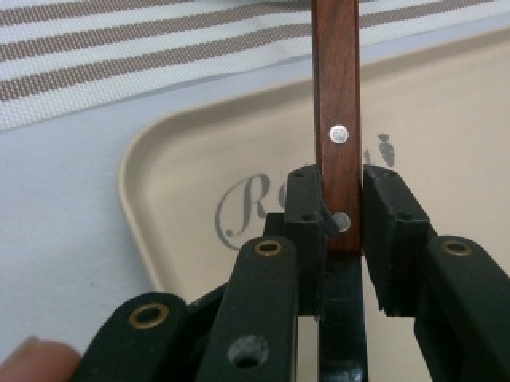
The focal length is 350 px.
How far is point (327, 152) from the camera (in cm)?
9.5
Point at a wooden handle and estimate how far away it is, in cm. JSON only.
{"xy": [341, 191], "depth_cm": 9.8}
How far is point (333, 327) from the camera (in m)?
0.087
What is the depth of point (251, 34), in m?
0.201
